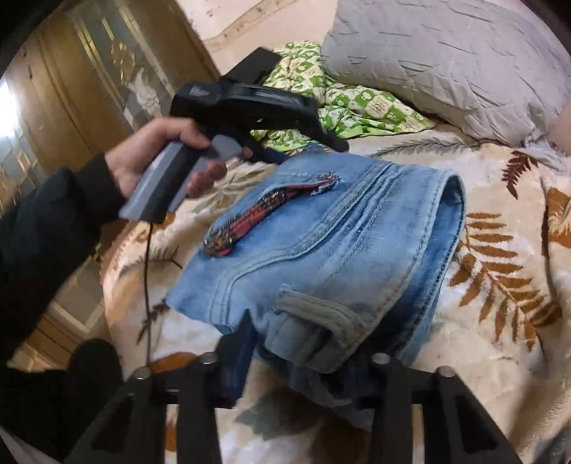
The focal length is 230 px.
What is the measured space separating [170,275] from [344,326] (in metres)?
0.28

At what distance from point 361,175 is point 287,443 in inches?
7.77

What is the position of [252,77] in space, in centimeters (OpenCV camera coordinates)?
(-3.2, -14.6, 17.7)

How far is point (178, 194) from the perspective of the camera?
0.18m

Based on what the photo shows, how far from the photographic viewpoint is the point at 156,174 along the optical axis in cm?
16.8

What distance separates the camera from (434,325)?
12.7 centimetres

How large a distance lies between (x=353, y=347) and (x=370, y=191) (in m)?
0.10

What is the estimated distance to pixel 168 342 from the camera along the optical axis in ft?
0.67

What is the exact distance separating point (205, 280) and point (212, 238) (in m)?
0.04

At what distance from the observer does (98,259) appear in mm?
807

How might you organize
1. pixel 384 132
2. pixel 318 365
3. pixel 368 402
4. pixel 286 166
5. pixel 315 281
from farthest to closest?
1. pixel 384 132
2. pixel 286 166
3. pixel 315 281
4. pixel 318 365
5. pixel 368 402

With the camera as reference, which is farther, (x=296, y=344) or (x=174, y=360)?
(x=174, y=360)

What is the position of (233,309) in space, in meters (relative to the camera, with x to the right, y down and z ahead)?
(-0.027, 0.040, 0.112)

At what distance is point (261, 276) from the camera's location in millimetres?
122

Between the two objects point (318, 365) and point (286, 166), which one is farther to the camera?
point (286, 166)

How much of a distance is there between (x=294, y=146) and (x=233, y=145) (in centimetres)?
27.2

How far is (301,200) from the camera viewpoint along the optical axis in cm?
17.0

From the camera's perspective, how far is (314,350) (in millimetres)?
85

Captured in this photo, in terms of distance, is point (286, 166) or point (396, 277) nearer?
point (396, 277)

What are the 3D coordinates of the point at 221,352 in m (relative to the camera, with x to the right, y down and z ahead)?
(-0.025, 0.045, 0.075)

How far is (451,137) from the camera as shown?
11.35 inches

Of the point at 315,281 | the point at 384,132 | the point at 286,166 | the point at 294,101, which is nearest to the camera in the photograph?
the point at 315,281

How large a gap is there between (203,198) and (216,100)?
0.32 metres
